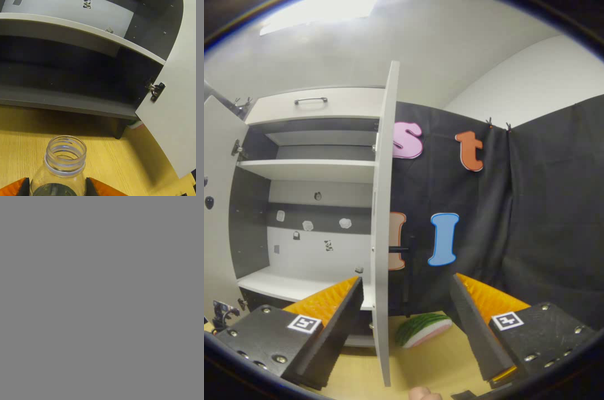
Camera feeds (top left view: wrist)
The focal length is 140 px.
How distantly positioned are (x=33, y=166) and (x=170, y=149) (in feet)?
1.04

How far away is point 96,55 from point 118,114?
0.995ft

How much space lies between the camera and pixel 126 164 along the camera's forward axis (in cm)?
37.2

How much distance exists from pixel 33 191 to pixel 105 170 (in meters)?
0.27

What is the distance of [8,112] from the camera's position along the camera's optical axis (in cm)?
36.0

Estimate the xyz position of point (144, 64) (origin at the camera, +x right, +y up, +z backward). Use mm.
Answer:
(148, 120, -414)

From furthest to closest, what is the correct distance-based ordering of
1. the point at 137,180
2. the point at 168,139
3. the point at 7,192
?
the point at 137,180 → the point at 168,139 → the point at 7,192

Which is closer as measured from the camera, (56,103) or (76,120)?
(56,103)

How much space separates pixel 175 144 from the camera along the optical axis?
27.2 cm

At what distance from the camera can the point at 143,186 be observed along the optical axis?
321 millimetres

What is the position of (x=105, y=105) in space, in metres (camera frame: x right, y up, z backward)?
(0.019, -0.021, -0.367)

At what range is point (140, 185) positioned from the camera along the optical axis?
1.053 feet

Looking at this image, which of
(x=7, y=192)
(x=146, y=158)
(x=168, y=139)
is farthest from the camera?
(x=146, y=158)

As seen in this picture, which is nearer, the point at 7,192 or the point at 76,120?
the point at 7,192

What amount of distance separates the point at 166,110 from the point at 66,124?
0.29 m

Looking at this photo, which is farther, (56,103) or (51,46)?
(51,46)

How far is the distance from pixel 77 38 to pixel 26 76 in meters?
0.26

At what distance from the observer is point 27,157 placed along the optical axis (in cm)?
26.0

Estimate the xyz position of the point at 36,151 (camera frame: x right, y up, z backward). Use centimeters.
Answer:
(-14.4, -14.2, -28.9)

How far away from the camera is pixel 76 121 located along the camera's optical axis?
0.45 metres

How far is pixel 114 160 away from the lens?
36.9 cm

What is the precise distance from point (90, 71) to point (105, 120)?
0.22 metres

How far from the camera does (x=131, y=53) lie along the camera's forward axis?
47.9cm
